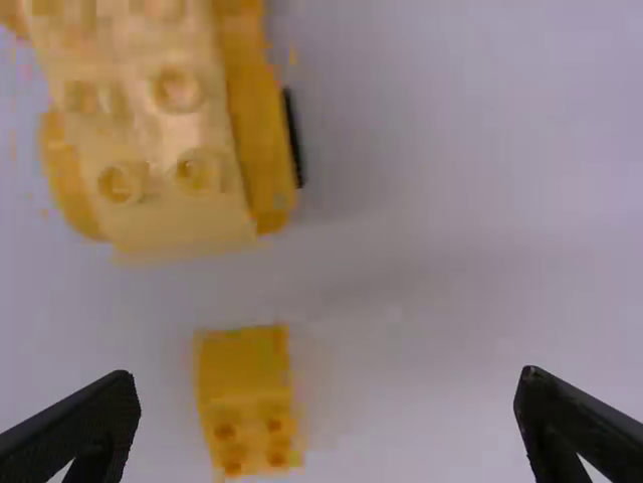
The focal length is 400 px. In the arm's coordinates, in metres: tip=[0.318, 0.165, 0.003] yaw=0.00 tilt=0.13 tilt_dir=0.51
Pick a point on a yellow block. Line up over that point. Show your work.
Yellow block: at (244, 403)
Going straight down, the gripper lands at: (312, 306)
Error right in the picture ≈ -0.022 m
Error up in the picture ≈ -0.018 m
Picture right, in the arm's axes = (cos(yaw), sin(yaw)) = (cos(0.00), sin(0.00)) = (1.000, 0.000)
Picture up, in the arm's axes = (-sin(yaw), cos(yaw)) = (0.000, 1.000)
Move = error right * picture right + error up * picture up = -0.022 * (1.000, 0.000) + (-0.018) * (0.000, 1.000) = (-0.022, -0.018) m
New position = tip + move = (0.318, 0.165) + (-0.022, -0.018) = (0.296, 0.147) m
Length of the move = sqrt((-0.022)^2 + (-0.018)^2) = 0.028 m
Already lined up (within 0.02 m)? 0.028 >= 0.02, so no
